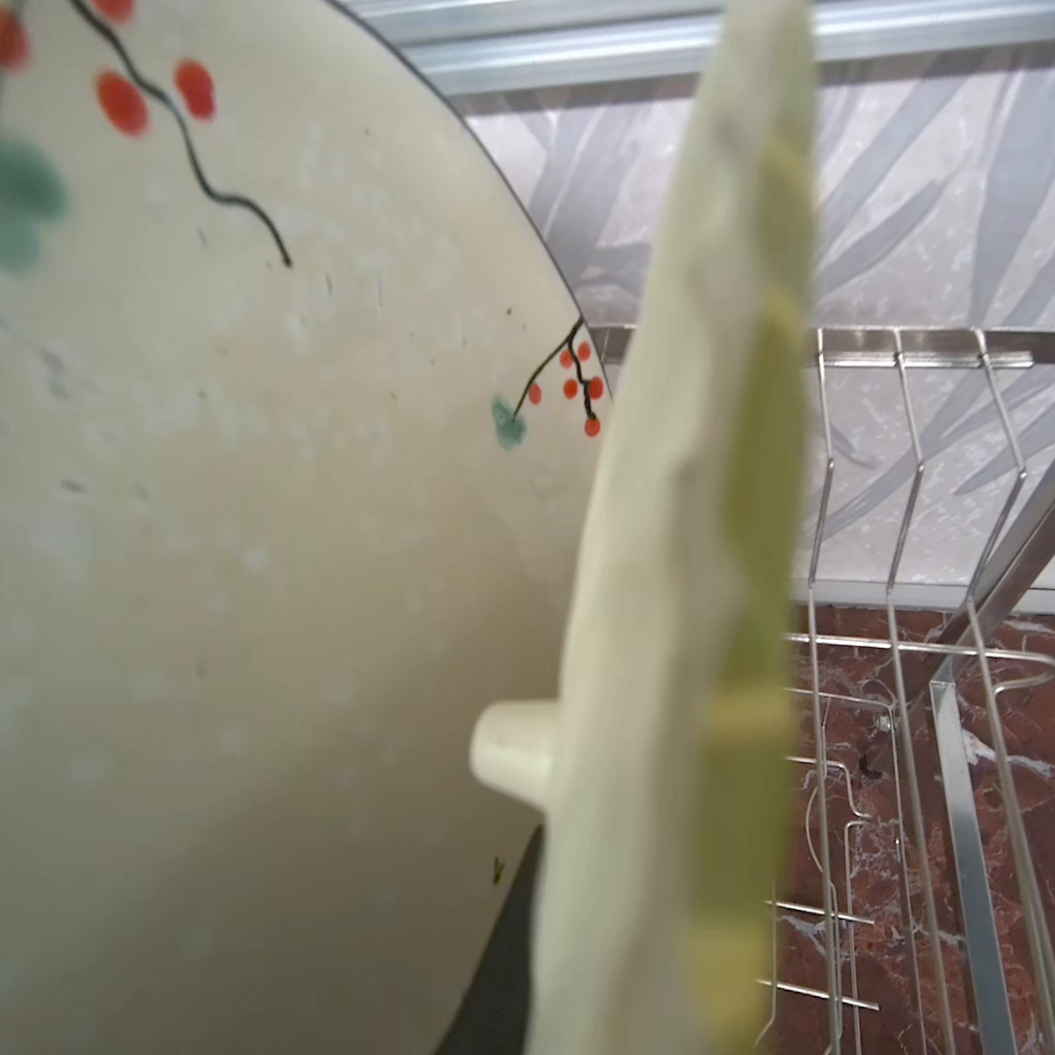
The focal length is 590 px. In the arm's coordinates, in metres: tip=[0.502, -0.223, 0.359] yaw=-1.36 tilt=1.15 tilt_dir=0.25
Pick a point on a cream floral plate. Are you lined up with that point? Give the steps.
Cream floral plate: pixel (124, 548)
Spot straight below the gripper: (645, 996)
Gap right in the picture: about -0.051 m
Gap up in the picture: about 0.023 m
Picture right, in the arm's axes = (cos(yaw), sin(yaw)) = (cos(-1.36), sin(-1.36)) = (0.209, -0.978)
Picture up, in the arm's axes = (-sin(yaw), cos(yaw)) = (0.978, 0.209)
Move = gap right * picture right + gap up * picture up = -0.051 * (0.209, -0.978) + 0.023 * (0.978, 0.209) = (0.012, 0.055) m
New position = tip + move = (0.502, -0.223) + (0.012, 0.055) = (0.514, -0.168) m
Distance to move = sqrt(0.012^2 + 0.055^2) = 0.056 m
Lined up (within 0.02 m)? 0.056 >= 0.02, so no
